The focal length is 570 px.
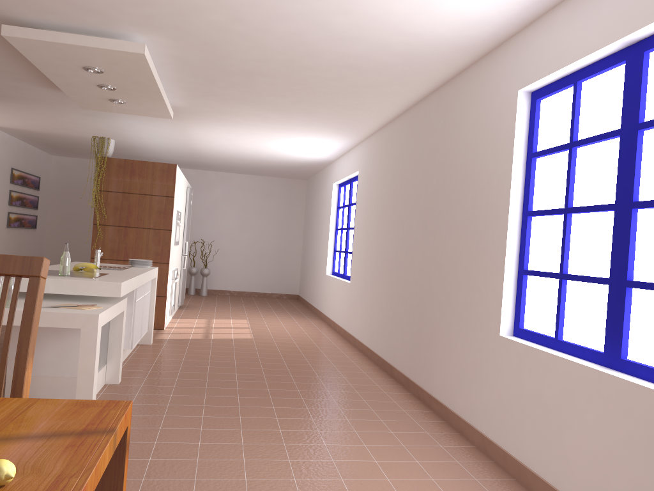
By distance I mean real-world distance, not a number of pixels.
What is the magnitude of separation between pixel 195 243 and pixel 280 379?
715 cm

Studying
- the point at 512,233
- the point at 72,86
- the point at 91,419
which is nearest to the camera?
the point at 91,419

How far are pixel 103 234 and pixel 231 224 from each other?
4975 mm

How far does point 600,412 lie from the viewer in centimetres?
240

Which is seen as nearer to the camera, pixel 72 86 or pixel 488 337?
pixel 488 337

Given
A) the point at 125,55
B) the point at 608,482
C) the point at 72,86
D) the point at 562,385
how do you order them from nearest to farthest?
1. the point at 608,482
2. the point at 562,385
3. the point at 125,55
4. the point at 72,86

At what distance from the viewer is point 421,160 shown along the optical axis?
16.0ft

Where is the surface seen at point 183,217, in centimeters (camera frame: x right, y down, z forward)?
(-217, -43, 856)

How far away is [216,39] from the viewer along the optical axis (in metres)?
3.86

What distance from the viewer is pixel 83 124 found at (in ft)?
24.5

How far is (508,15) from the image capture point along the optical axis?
10.3 feet

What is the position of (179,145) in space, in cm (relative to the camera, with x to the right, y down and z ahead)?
(-223, -151, 854)

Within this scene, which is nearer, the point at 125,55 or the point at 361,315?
the point at 125,55

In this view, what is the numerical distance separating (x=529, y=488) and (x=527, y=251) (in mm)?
1264

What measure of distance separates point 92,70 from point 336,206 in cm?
502

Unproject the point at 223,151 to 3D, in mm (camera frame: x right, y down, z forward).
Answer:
(-1606, -1458, 8767)

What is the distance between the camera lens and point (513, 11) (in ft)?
10.1

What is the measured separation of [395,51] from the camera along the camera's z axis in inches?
151

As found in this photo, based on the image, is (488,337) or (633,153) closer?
(633,153)

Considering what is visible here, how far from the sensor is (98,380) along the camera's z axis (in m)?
3.98

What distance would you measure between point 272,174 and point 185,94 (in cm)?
581

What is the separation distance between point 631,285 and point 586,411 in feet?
1.92

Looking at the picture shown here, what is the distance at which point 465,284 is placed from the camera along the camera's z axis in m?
3.82
